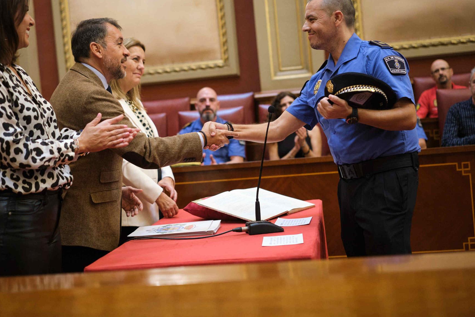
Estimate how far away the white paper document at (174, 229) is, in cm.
166.8
